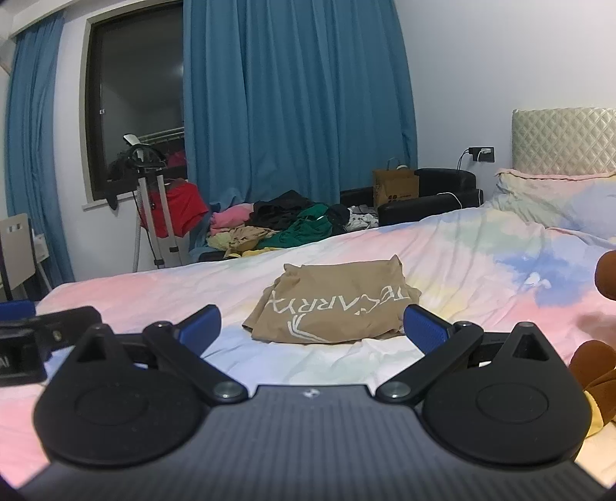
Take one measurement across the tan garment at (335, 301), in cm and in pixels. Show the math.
Real size: about 28.9 cm
Endpoints: (255, 307), (419, 295)
Size in the image = sqrt((419 - 255)^2 + (307 - 295)^2) = 164 px
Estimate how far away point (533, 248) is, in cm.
57.4
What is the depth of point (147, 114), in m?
1.597
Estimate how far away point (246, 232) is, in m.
1.395
